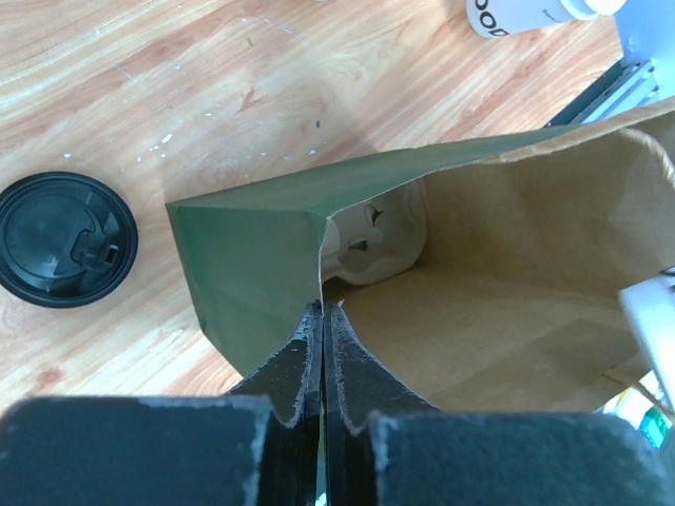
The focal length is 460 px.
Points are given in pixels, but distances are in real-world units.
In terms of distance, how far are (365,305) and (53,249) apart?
0.226m

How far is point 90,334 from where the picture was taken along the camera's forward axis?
1.107 feet

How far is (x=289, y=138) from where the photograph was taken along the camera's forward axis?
1.308ft

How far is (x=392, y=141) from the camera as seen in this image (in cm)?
45.4

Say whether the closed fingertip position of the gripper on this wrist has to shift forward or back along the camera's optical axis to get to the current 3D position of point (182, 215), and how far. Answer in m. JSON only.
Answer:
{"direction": "forward", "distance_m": 0.154}

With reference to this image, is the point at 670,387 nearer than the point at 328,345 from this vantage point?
No

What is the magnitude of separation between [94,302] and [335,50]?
294 mm

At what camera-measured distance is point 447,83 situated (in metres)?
0.480

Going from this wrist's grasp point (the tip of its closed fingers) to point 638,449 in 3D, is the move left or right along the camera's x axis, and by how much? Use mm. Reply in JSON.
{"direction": "right", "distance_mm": 26}

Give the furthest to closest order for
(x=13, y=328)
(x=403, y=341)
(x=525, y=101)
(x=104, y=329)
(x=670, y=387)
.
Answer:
(x=525, y=101), (x=104, y=329), (x=13, y=328), (x=403, y=341), (x=670, y=387)

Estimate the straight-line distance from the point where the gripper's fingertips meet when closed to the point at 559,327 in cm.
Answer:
16.8

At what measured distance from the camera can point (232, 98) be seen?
1.212 feet

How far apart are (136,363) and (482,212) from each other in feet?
0.962

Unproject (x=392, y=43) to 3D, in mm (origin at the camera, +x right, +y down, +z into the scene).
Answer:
(53, -201, 440)

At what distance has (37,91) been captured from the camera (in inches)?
11.91

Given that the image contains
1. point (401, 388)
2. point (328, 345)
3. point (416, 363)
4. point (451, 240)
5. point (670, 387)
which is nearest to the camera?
point (401, 388)

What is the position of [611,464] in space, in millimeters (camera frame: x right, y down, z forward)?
(19, 15, 32)

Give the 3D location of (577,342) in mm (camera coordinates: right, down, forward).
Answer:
(124, 46, 237)

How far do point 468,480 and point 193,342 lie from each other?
0.376 m

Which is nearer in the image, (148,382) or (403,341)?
(403,341)

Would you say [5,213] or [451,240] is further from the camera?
[451,240]

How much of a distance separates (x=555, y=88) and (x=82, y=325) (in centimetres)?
57.6

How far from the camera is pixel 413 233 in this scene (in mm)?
418

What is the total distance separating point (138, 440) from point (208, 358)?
376mm

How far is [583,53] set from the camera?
586 mm

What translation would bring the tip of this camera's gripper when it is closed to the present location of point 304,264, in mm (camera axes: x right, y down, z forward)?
(-6, -15, 2)

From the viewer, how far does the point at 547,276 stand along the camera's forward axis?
30.3 centimetres
